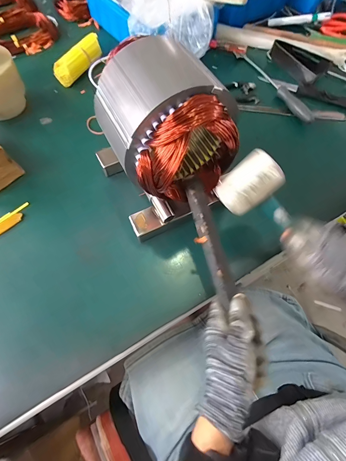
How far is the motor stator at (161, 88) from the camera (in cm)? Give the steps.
Edges: (110, 146), (216, 77)
True size ~ 16.2 cm
Apparent size = sqrt((216 - 110)**2 + (146 - 77)**2) = 126 px
Focal length ~ 260 px
Distance from the camera = focal length * true size / apparent size = 260 * 16.2 / 126 = 33.4 cm
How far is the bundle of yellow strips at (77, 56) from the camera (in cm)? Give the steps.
Edges: (55, 77), (97, 36)
True size ~ 12.7 cm
Apparent size = sqrt((97 - 55)**2 + (77 - 36)**2) = 59 px
Distance from the camera = focal length * true size / apparent size = 260 * 12.7 / 59 = 56.0 cm
